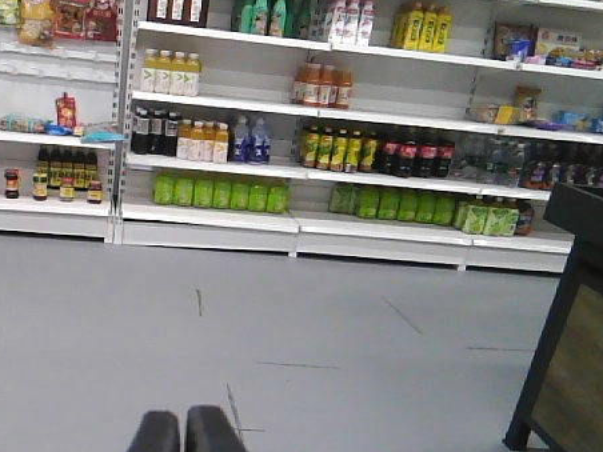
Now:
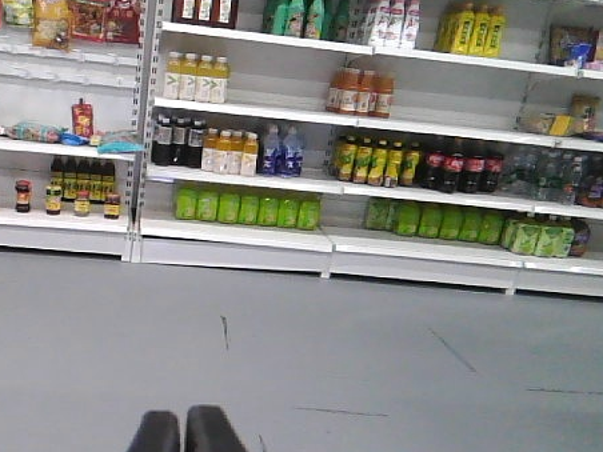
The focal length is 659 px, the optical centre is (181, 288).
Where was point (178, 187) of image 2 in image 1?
[156, 174]
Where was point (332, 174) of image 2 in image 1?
[298, 161]
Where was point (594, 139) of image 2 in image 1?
[535, 127]
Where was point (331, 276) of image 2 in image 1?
[298, 255]
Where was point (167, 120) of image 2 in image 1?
[145, 112]
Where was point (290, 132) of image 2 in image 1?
[258, 122]
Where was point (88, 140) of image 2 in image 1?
[72, 131]
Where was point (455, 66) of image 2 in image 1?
[408, 60]
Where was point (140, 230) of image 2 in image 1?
[122, 213]
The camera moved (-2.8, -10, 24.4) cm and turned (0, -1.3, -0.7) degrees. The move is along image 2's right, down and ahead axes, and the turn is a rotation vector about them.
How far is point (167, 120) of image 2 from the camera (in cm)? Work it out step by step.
Match in image 1: (145, 112)
Lens distortion: small
With the camera's turn undone = (145, 112) rotated by (0, 1.3, 0.7) degrees = (162, 112)
Shift in y = 112 - 120 = -8 px, too small to triangulate
Depth ≈ 291.2 cm
